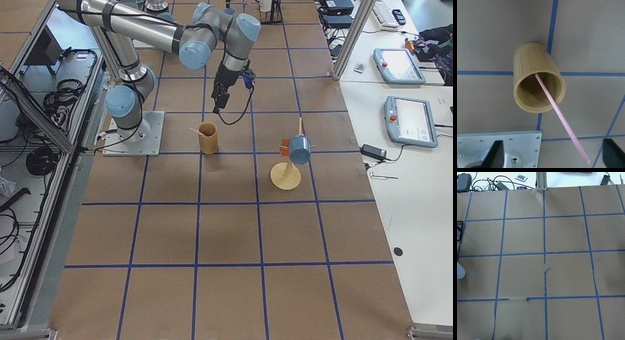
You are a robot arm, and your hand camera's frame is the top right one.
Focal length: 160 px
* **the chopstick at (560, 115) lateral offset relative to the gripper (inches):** right: 0.7
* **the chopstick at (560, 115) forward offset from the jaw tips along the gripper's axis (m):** 0.087
